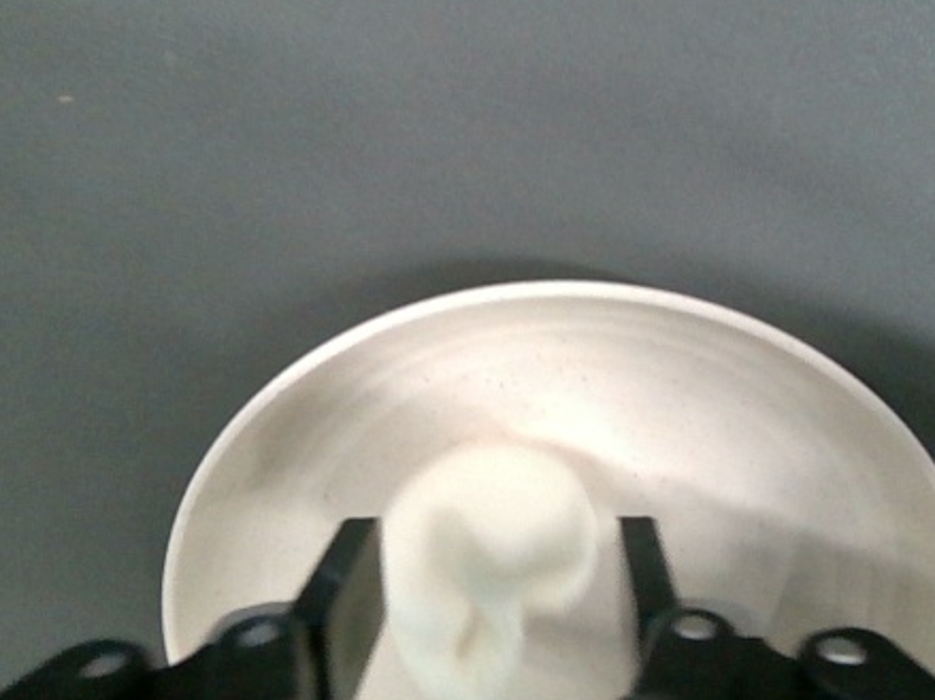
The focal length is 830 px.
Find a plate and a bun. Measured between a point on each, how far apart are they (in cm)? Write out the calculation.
Plate: at (716, 405), depth ~ 20.1 cm
Bun: at (486, 575), depth ~ 21.4 cm
Offset across the image ~ 7.3 cm
Depth offset = 21.4 - 20.1 = 1.3 cm
Distance = sqrt(offset across the image**2 + depth offset**2) = sqrt(7.3**2 + 1.3**2) = 7.4 cm
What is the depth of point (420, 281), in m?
0.201
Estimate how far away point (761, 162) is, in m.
0.188
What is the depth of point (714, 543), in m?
0.217
